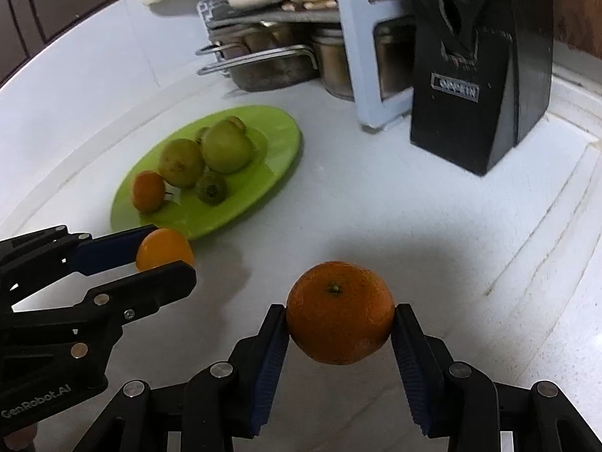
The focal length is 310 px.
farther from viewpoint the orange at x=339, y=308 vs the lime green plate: The lime green plate.
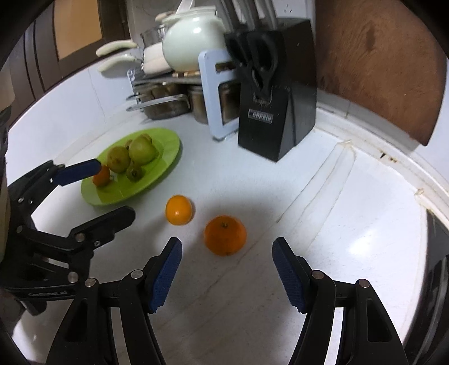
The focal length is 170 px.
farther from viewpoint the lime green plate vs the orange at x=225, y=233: The lime green plate.
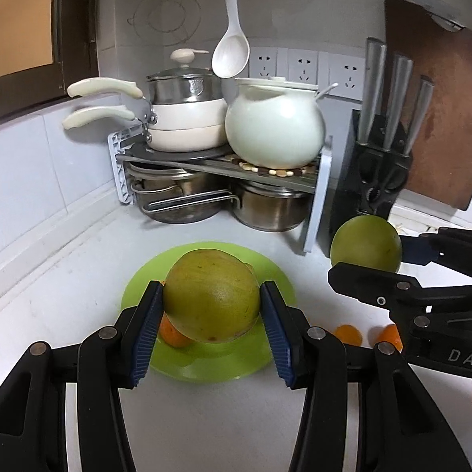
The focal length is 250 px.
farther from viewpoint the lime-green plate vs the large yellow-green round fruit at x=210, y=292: The lime-green plate.
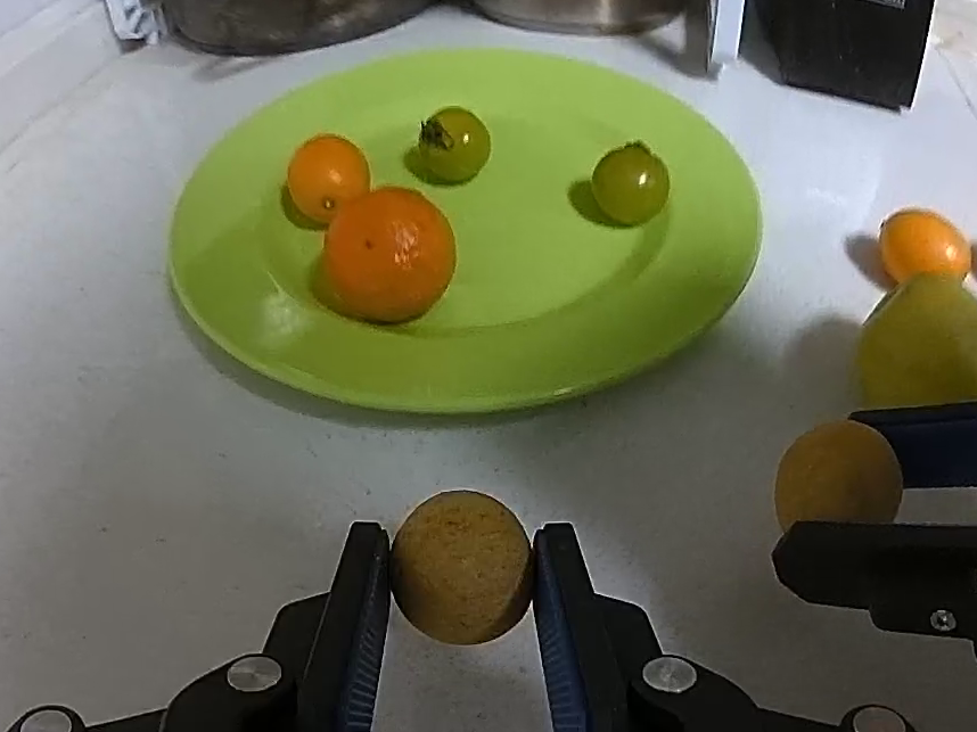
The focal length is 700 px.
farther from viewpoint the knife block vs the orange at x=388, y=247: The knife block.
